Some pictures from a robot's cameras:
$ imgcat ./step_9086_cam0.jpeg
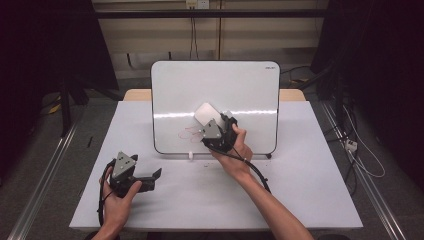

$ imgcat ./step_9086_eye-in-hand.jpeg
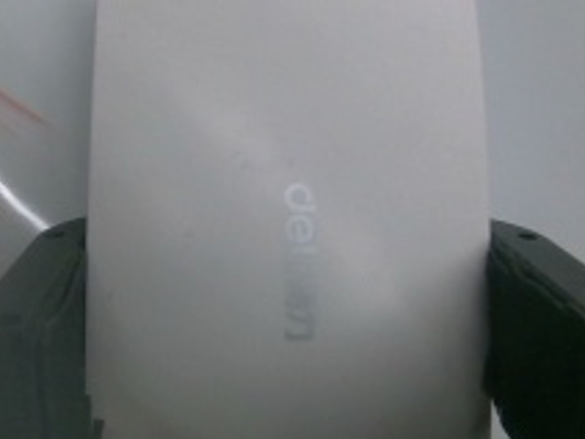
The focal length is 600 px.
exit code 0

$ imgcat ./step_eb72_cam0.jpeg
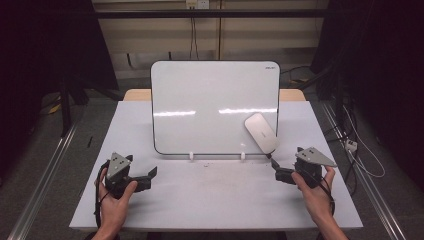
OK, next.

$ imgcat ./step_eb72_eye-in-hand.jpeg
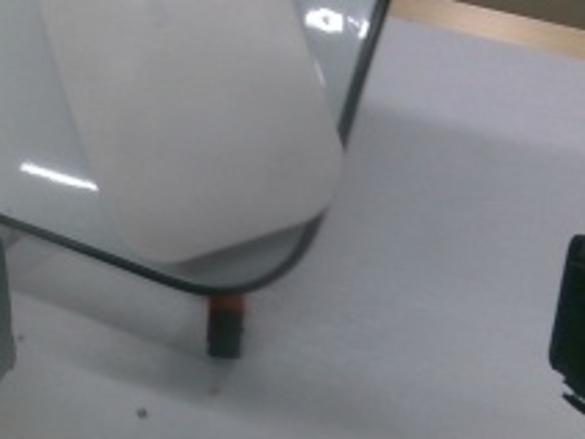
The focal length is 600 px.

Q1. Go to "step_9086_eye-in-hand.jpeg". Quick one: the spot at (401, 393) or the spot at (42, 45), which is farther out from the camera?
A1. the spot at (42, 45)

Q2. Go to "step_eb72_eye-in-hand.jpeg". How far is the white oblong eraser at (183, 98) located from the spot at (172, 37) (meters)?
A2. 0.018m

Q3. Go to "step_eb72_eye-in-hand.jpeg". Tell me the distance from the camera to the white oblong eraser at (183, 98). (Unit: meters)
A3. 0.168m

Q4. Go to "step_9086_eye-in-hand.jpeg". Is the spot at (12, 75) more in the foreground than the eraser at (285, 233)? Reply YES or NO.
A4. NO

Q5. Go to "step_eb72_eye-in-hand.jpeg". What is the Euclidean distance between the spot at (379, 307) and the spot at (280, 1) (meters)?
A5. 0.105m

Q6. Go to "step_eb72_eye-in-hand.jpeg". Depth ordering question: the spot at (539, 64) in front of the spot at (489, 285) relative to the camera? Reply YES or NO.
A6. NO

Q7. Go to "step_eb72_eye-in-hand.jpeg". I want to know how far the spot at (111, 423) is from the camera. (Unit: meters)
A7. 0.163m

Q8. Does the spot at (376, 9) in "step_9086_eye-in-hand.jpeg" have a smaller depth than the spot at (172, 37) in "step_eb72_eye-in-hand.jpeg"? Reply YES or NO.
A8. YES

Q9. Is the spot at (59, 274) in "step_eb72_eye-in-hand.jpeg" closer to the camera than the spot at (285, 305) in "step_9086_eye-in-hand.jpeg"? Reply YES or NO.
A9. NO

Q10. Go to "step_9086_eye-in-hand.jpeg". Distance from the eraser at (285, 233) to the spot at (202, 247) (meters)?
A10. 0.011m

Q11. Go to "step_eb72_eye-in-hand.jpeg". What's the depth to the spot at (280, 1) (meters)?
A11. 0.164m

